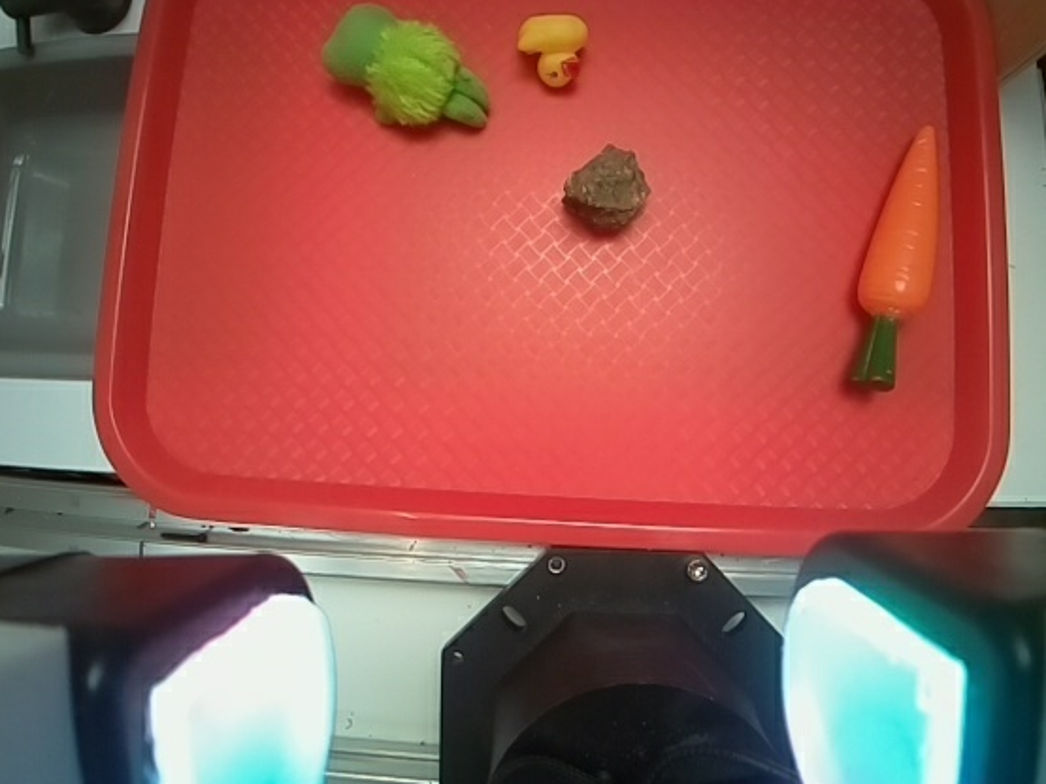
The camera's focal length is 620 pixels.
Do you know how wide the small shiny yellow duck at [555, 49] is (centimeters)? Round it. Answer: I'd put it at 3 centimeters.
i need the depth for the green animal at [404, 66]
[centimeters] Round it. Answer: It's 27 centimeters away.
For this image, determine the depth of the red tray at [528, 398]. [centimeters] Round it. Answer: Approximately 28 centimeters.
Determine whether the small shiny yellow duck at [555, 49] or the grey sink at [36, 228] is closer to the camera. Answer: The small shiny yellow duck is closer to the camera.
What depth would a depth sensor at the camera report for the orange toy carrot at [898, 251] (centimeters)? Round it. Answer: It's about 26 centimeters away.
